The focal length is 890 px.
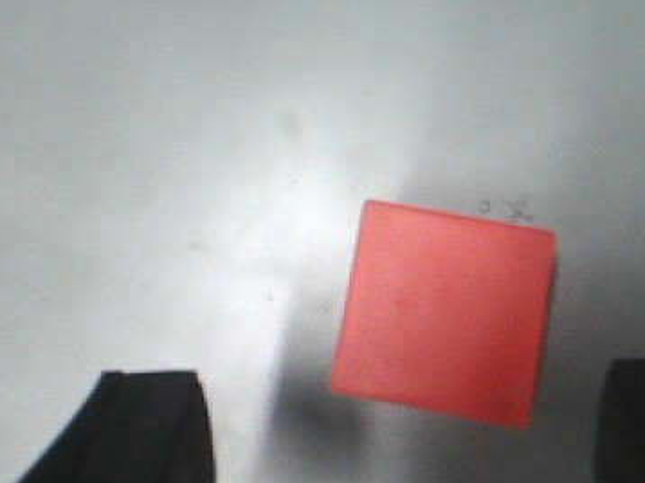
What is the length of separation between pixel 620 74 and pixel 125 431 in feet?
0.453

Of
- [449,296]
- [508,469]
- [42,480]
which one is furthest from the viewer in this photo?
[508,469]

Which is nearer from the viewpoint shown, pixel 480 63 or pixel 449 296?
pixel 449 296

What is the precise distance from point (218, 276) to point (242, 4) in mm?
63

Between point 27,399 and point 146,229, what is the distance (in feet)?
0.149

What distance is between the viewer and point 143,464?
3.78 inches

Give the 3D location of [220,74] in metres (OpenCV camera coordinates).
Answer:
(-0.024, -0.039, 0.206)

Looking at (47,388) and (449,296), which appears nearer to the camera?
(449,296)

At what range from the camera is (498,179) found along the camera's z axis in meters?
0.196

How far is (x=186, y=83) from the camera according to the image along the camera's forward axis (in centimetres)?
20.7

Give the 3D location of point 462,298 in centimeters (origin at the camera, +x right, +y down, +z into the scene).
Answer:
(2.4, 1.0, 15.1)

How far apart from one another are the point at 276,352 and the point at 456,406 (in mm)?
61

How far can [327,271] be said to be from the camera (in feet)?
0.658

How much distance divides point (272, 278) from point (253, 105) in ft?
0.131

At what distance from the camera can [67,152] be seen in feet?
0.697

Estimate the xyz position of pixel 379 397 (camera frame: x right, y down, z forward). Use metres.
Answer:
(0.010, 0.027, 0.153)

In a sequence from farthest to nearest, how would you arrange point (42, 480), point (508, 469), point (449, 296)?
point (508, 469) → point (449, 296) → point (42, 480)

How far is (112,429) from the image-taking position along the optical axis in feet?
0.333

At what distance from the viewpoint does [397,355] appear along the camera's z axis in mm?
152

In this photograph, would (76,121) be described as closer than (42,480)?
No

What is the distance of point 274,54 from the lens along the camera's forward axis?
204 millimetres

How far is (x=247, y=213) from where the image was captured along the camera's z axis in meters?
0.205

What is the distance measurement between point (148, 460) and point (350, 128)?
0.117 m
